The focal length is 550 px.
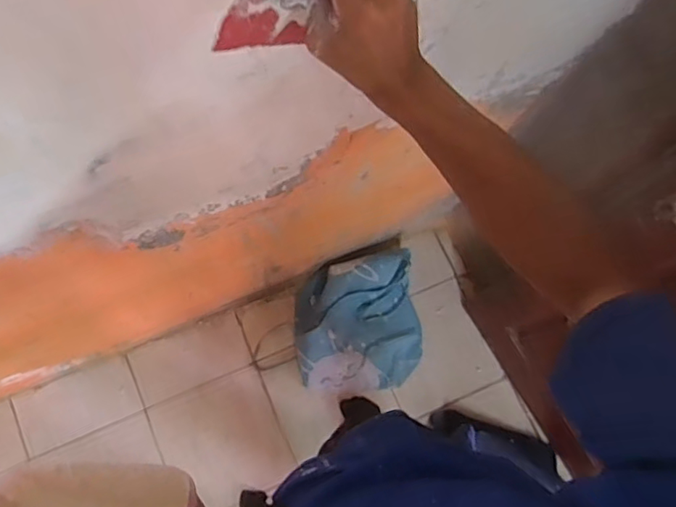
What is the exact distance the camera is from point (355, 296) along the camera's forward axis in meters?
1.516

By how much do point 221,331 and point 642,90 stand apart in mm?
1082

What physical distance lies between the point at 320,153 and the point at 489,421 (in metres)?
1.007

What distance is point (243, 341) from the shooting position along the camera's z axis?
1472mm

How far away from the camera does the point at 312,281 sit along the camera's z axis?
150.7 cm

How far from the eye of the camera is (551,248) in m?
0.437

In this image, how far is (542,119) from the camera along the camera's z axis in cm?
107.9

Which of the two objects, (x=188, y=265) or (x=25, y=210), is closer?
(x=25, y=210)

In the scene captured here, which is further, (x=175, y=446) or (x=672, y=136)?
(x=175, y=446)

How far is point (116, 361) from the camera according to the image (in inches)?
55.35

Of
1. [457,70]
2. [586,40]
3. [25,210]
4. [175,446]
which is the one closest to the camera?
[25,210]

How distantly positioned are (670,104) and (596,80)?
0.124 metres

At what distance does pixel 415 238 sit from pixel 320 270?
1.061 feet

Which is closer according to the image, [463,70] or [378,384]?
[463,70]

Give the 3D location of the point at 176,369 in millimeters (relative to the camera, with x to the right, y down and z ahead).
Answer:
(-433, 312, 1430)

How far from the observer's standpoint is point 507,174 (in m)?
0.436

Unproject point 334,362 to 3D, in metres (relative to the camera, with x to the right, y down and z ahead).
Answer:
(-0.010, 0.289, 1.440)

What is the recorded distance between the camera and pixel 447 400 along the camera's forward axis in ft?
4.962

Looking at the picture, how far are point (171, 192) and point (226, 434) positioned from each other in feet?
3.037

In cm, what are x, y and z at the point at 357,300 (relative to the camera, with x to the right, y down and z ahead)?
(5.4, 13.1, 151.8)

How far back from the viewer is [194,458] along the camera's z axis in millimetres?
1394

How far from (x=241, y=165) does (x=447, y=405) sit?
1059 millimetres

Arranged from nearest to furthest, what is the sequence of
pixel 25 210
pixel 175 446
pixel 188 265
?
pixel 25 210
pixel 188 265
pixel 175 446
